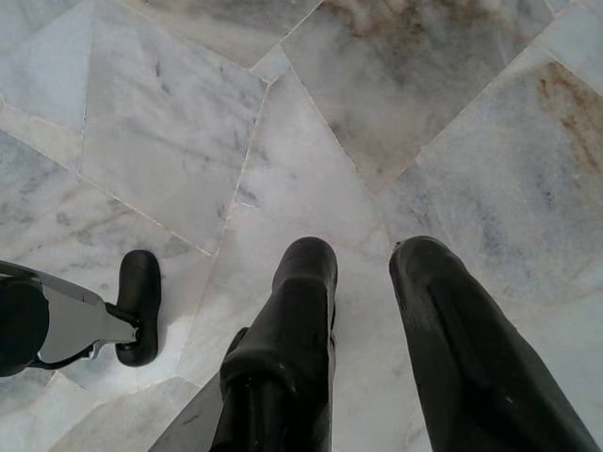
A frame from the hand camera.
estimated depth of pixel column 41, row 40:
69.9cm
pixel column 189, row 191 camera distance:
65.9cm
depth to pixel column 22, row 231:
67.6cm
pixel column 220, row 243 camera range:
64.8cm
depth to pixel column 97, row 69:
68.7cm
